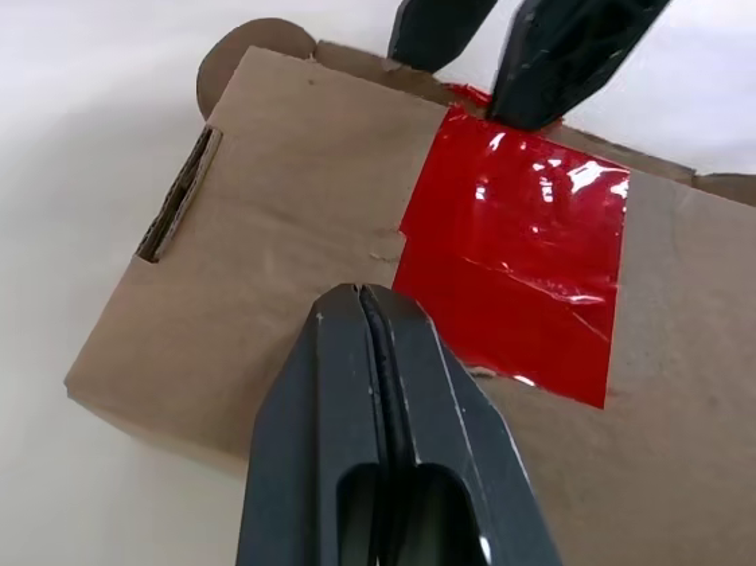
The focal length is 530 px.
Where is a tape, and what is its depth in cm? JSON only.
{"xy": [529, 249], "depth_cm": 10.9}
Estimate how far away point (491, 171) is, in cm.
11.6
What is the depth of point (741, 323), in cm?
10.6
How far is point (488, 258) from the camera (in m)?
0.108
